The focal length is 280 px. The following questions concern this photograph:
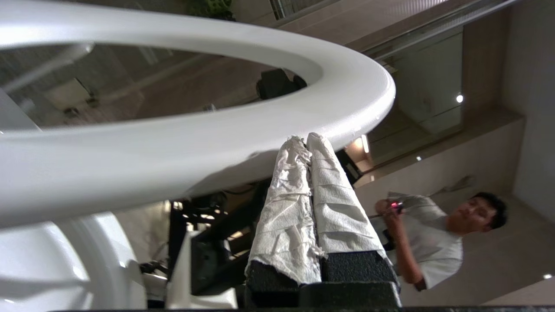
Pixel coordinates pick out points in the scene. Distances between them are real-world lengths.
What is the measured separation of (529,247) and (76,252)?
224.3cm

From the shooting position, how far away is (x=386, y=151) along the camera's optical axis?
6.104 ft

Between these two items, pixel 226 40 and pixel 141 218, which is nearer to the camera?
pixel 226 40

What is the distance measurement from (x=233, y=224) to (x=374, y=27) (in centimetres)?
109.7

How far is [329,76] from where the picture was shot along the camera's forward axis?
22.0cm

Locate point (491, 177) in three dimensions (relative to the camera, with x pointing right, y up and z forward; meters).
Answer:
(1.406, -0.114, 1.858)

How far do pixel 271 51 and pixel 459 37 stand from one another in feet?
5.59

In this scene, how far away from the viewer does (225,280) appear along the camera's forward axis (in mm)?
348

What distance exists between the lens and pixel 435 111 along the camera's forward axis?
71.61 inches

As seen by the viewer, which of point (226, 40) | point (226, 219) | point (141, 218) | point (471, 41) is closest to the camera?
point (226, 40)

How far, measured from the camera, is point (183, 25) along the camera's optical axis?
1.051 ft

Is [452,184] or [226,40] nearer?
[226,40]

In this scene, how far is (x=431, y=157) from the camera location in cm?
171.7

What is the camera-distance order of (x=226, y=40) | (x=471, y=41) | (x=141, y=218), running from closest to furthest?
(x=226, y=40) < (x=141, y=218) < (x=471, y=41)

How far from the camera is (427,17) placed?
1104 millimetres

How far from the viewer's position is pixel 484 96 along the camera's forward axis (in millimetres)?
1736

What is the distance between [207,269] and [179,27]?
296 mm

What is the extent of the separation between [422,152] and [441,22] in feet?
2.87

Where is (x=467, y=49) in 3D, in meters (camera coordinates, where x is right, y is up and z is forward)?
(1.054, 0.615, 1.571)

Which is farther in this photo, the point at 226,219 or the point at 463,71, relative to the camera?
the point at 463,71

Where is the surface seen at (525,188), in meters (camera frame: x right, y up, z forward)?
(1.591, -0.181, 1.817)

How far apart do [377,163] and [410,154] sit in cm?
20.7

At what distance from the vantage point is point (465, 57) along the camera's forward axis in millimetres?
1594
